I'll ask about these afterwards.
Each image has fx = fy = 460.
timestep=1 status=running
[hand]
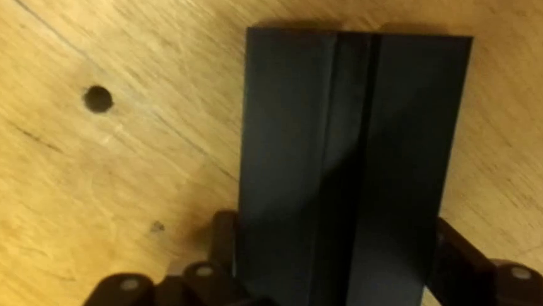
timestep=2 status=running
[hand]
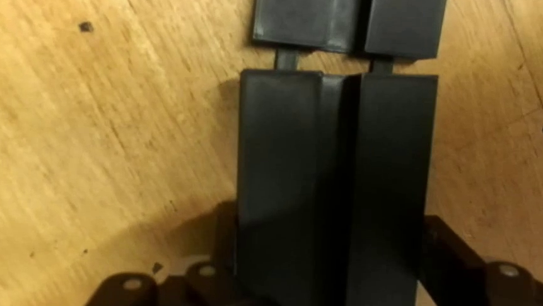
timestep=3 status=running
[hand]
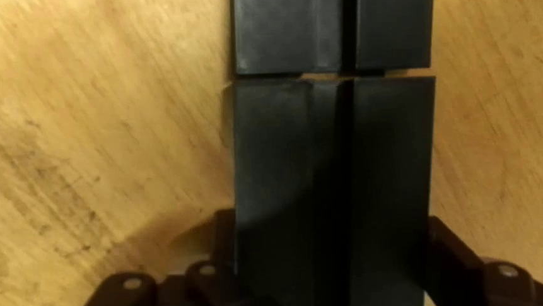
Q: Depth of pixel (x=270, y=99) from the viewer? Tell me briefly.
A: Roughly 13.9 cm from the viewpoint.
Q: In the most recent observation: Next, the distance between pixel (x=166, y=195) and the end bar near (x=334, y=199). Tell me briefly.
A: Estimated: 5.8 cm.
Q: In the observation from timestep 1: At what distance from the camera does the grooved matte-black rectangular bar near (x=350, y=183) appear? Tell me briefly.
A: I'd estimate 14.5 cm.
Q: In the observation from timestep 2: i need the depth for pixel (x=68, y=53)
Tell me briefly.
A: About 16.2 cm.
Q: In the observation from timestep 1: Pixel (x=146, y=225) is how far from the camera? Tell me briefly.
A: 16.4 cm or so.
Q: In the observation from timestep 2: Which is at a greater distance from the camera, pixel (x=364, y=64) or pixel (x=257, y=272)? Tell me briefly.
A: pixel (x=364, y=64)
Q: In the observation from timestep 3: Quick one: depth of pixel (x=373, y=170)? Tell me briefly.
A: About 15.0 cm from the camera.
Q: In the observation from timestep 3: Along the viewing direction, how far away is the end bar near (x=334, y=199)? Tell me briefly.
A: Its depth is about 15.8 cm.
